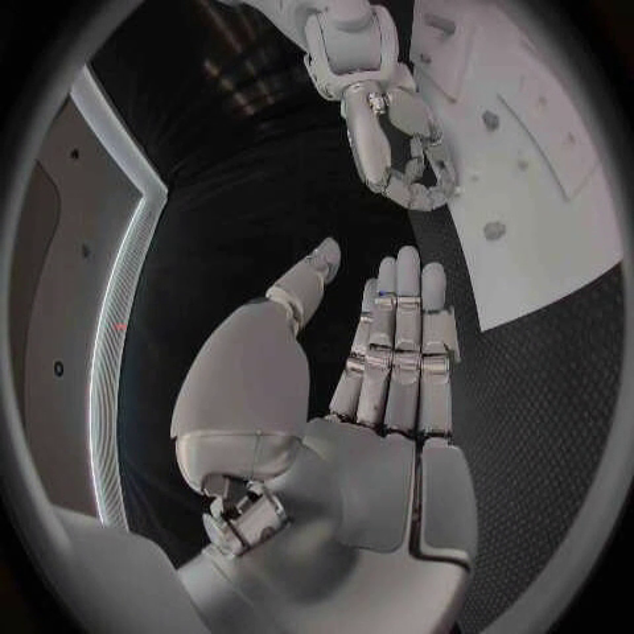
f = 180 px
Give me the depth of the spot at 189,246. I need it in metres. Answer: 0.926 m
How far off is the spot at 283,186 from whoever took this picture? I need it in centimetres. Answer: 97.3 cm
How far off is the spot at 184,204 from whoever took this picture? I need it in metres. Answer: 1.075 m
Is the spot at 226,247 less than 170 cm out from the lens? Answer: yes
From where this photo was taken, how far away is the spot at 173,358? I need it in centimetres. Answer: 71.7 cm
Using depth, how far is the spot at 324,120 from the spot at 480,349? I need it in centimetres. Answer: 151.7 cm
